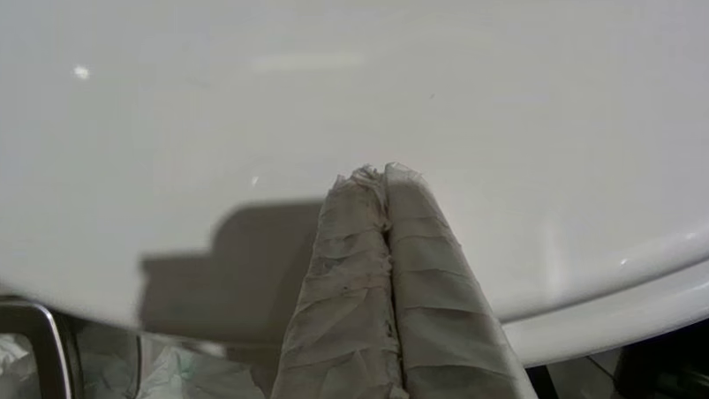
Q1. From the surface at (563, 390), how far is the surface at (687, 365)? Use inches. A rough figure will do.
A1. about 6in

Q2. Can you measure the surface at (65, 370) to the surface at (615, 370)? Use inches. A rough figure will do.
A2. about 22in

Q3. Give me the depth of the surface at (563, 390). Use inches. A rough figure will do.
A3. about 24in

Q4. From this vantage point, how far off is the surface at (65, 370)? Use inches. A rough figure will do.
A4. about 18in

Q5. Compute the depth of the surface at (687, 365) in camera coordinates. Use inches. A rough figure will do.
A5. about 26in

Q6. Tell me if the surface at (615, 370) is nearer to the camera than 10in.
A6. no

